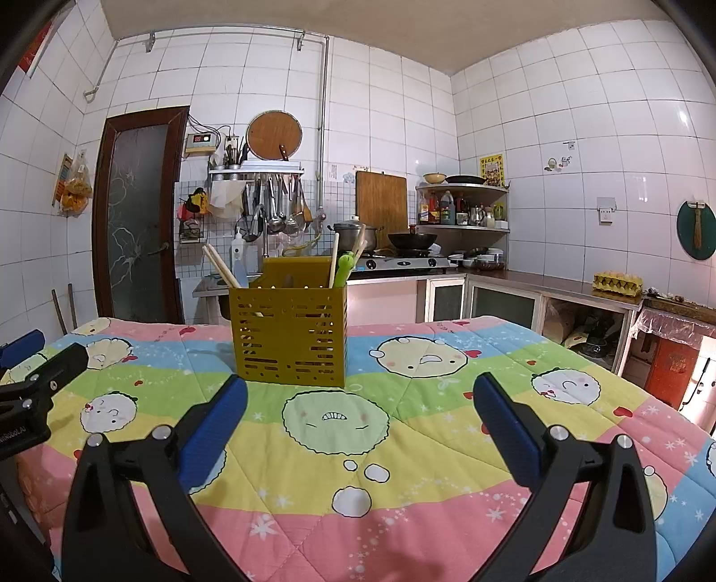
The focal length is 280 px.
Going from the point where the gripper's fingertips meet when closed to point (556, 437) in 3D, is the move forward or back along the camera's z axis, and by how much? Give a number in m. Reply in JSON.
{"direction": "back", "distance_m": 0.073}

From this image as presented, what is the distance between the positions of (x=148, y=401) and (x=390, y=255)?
1.58 m

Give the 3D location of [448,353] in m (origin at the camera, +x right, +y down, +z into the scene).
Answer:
(0.142, 0.094, 0.417)

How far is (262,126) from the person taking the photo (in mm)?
1468

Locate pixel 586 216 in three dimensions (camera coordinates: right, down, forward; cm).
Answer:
(149.1, -51.0, 130.0)

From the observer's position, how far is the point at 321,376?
0.34 meters

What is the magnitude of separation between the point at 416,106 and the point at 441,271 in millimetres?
1530

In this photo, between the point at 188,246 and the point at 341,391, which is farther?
the point at 188,246

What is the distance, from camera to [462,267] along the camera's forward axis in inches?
79.49

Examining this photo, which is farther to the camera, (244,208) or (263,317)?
(244,208)

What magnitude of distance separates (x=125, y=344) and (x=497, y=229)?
2.18 metres

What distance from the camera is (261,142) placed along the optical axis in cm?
148.9

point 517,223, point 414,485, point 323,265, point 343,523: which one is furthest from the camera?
point 517,223

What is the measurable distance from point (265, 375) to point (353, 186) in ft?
5.69

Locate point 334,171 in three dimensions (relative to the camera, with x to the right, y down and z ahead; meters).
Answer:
(-0.169, -0.846, 1.767)

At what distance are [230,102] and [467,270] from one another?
2000mm

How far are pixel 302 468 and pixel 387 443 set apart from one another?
0.270 ft

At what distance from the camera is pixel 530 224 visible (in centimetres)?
172.1

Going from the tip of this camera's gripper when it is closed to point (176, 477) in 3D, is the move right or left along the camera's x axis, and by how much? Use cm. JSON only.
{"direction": "left", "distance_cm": 4.6}

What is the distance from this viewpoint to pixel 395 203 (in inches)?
78.55

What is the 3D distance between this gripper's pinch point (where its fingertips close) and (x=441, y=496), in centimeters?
13.5

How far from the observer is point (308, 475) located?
7.42 inches

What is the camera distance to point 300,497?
16.4cm

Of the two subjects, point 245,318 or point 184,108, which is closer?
point 245,318

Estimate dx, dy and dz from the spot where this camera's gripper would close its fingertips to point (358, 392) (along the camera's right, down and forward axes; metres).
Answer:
(-0.002, 0.086, 0.197)

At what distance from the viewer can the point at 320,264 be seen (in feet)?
1.32

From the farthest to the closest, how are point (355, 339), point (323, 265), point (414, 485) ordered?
point (355, 339), point (323, 265), point (414, 485)
